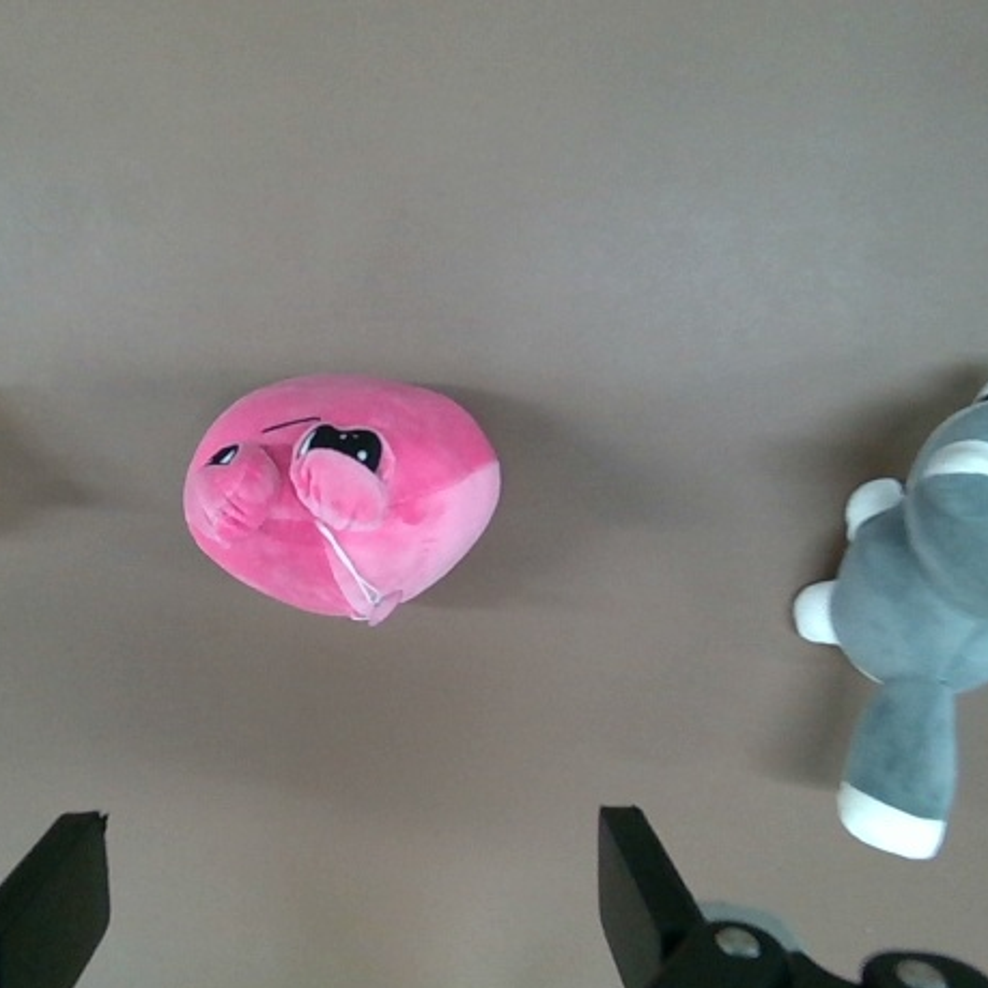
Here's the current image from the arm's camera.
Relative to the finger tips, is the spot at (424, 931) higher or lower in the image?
Lower.
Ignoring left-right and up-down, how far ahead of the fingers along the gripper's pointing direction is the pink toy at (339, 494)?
Approx. 23.5 centimeters.
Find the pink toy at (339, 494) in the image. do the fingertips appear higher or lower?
Lower.
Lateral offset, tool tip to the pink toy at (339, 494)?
Left 1.9 centimeters.
